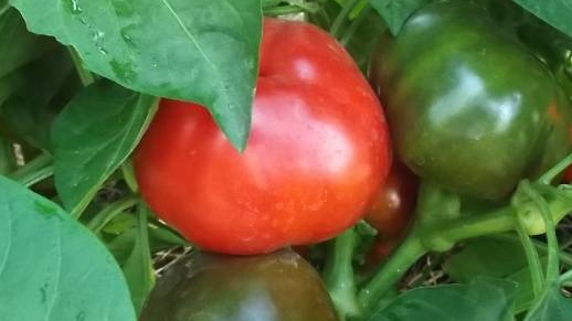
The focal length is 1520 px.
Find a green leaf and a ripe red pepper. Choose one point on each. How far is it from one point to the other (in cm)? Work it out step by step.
Green leaf: at (96, 139), depth ≈ 50.5 cm
Ripe red pepper: at (278, 158), depth ≈ 49.6 cm
Difference in the image plane ≈ 6.1 cm
Depth difference = 50.5 - 49.6 = 0.9 cm
Distance = sqrt(difference in the image plane^2 + depth difference^2) = sqrt(6.1^2 + 0.9^2) = 6.2 cm
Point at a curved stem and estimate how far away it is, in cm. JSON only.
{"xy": [531, 259], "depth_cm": 50.7}
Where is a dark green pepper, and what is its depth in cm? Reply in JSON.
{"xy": [470, 102], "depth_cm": 52.3}
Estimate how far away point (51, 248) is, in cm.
41.3
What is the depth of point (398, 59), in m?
0.540
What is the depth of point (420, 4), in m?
0.552
